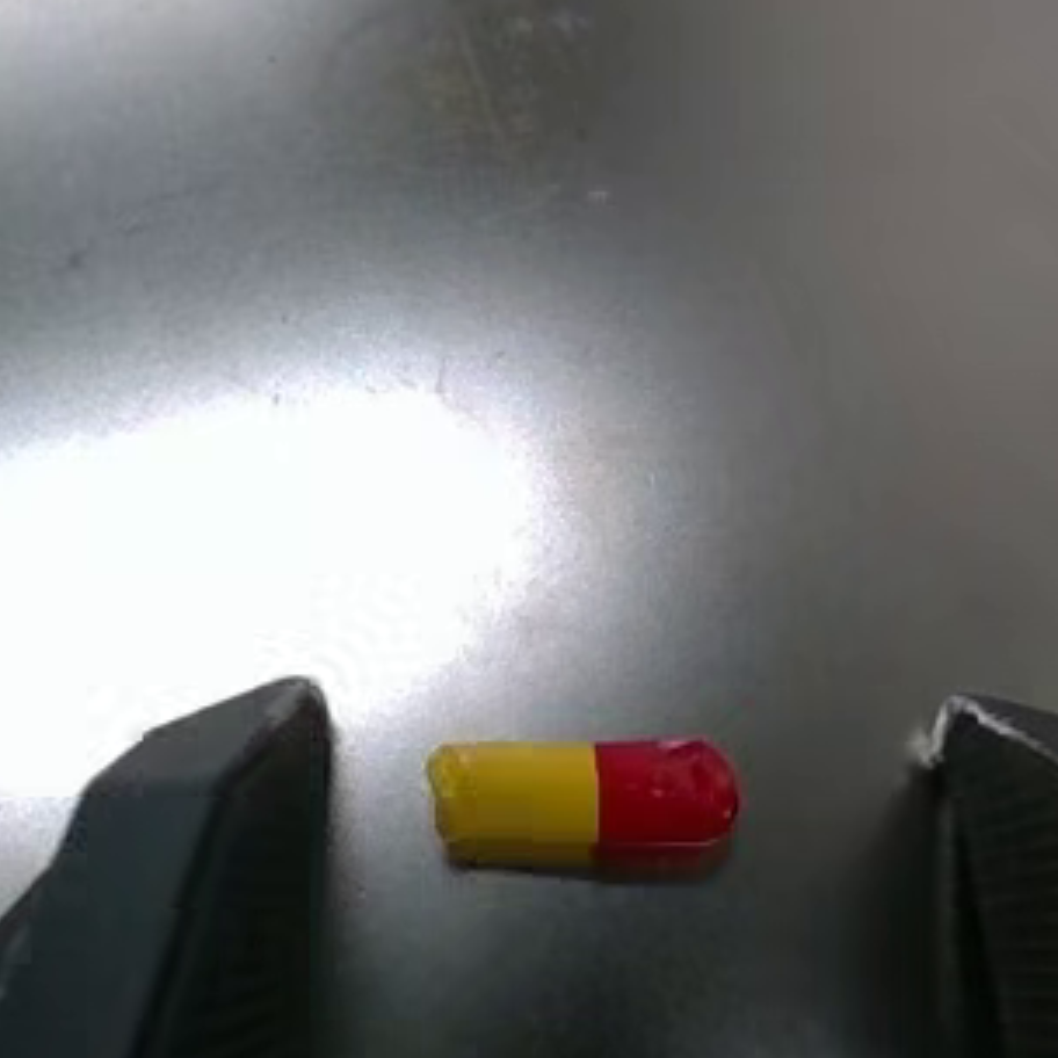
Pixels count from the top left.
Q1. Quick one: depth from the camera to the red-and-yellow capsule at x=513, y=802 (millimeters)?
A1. 99 mm.

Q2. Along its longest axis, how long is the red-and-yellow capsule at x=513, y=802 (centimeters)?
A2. Best guess, 2.2 cm.

